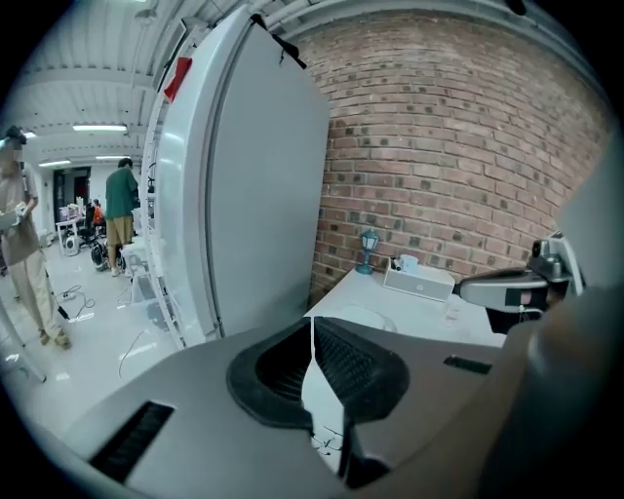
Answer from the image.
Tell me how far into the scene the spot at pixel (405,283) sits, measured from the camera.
0.452 m
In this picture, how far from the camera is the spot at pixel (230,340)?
0.062 m
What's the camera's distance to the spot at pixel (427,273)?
0.455 m
